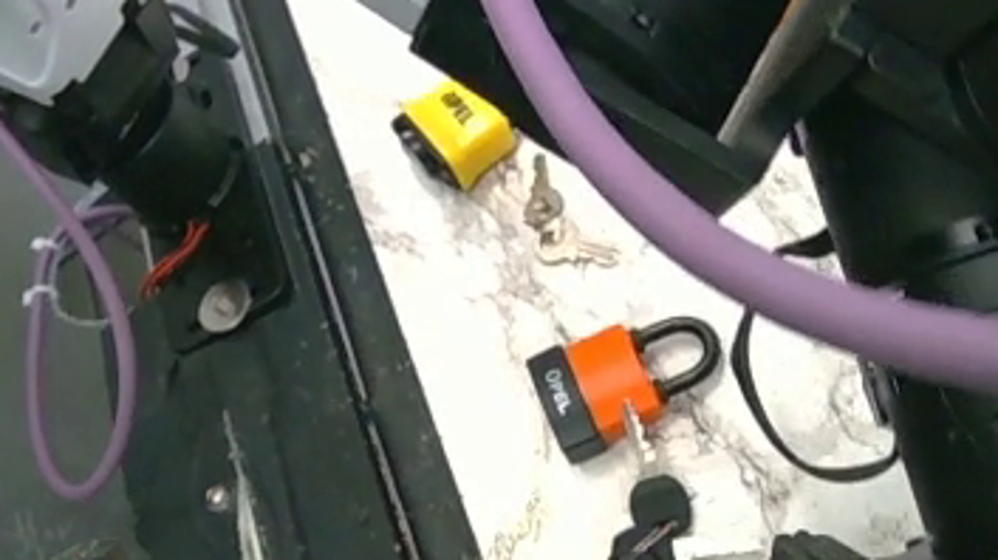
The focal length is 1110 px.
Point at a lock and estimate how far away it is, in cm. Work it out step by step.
Position in the image: (586, 380)
Endpoints: (546, 416), (713, 332)
Apparent span = √((713 - 546)² + (416 - 332)²) = 187 px
Real span ≈ 7.3 cm
Distance from the camera = focal length × real span / apparent span = 1110 × 7.3 / 187 = 43.3 cm
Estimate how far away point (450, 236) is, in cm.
51.7
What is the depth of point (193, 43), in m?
0.61
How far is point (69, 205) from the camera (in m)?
0.63
